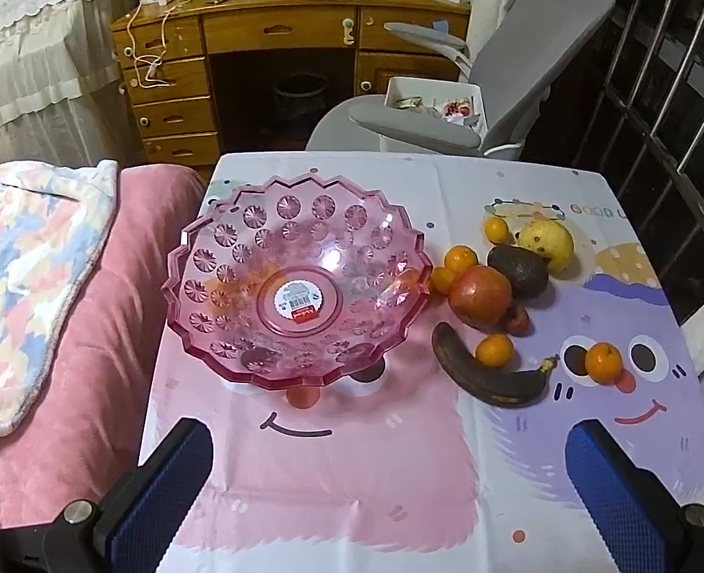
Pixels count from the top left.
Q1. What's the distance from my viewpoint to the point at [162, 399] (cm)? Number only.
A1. 40.0

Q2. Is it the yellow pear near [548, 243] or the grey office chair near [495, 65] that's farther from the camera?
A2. grey office chair

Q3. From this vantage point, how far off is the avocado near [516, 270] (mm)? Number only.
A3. 447

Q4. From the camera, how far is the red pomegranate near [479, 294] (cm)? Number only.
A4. 41.2

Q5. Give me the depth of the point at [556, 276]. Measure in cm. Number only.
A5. 50.2

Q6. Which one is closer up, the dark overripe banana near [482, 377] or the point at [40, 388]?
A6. dark overripe banana near [482, 377]

